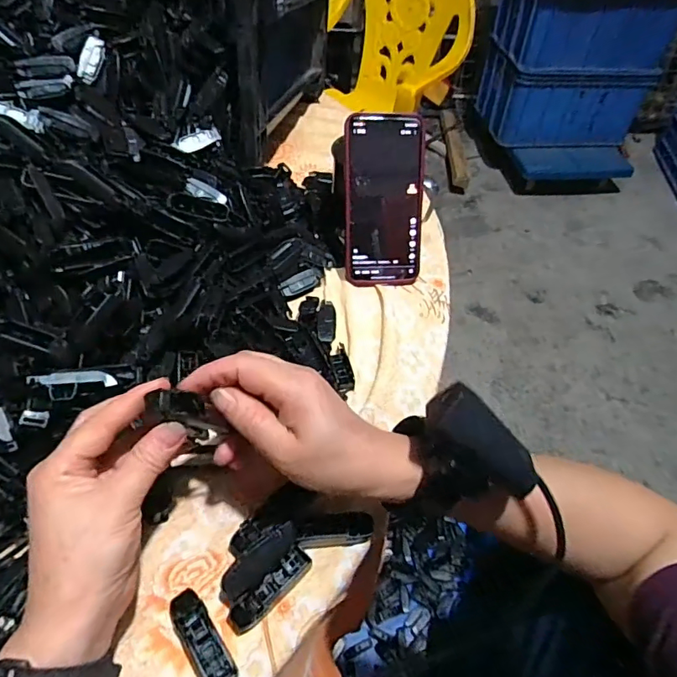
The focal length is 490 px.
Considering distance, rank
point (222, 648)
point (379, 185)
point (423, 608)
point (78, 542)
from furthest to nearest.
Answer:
point (423, 608) → point (379, 185) → point (222, 648) → point (78, 542)

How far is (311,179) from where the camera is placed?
0.601m

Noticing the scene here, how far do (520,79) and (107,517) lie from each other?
7.187 ft

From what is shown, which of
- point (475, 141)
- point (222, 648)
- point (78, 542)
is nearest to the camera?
point (78, 542)

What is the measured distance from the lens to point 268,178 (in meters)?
0.535

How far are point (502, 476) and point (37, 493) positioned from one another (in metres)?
0.245

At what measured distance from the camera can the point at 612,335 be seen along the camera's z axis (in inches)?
63.58

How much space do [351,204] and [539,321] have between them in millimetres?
1302

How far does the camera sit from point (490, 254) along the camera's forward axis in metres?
1.862

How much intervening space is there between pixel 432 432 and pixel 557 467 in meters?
0.120

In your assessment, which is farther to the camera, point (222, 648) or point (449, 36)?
point (449, 36)

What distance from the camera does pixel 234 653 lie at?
0.299 meters

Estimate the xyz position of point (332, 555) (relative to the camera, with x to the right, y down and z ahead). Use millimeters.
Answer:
(-3, 147, 336)

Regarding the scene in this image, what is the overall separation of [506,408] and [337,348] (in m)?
1.073

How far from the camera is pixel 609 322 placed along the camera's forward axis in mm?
1645

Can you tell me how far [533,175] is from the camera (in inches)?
86.95

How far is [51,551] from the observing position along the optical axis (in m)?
0.242

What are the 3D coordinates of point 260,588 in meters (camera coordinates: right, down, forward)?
(-0.048, 0.156, 0.313)

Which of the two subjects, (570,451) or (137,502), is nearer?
(137,502)

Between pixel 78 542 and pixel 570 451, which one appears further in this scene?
pixel 570 451

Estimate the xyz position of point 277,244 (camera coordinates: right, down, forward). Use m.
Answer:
(-0.059, -0.092, 0.479)

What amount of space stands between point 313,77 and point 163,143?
356 mm

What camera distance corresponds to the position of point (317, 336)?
1.429 feet
